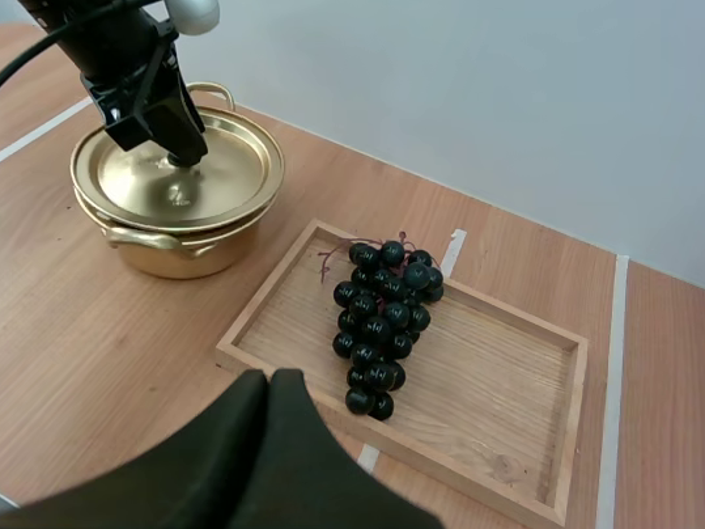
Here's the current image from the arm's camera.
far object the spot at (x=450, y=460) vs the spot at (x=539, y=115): spot at (x=539, y=115)
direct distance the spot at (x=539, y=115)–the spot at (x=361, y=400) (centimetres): 31.4
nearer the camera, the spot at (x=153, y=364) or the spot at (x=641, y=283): spot at (x=153, y=364)
